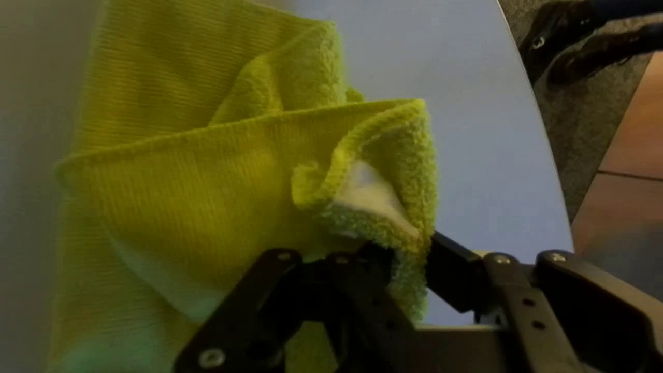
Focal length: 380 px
Would the spot at pixel (51,111) be more than 40 cm from the camera in this shot?
No.
Would the cloth at (207,182) be more than 30 cm from the camera in this shot?
No.
Would the spot at pixel (572,275) be more than 20 cm from the camera in this shot?
No.
Would the spot at pixel (573,219) be more than 66 cm from the camera in this shot?
Yes.
Would the spot at pixel (462,354) be more than 4 cm from the camera in this shot?
Yes.
Would the spot at pixel (51,89) be more than 8 cm from the camera in this shot?
Yes.
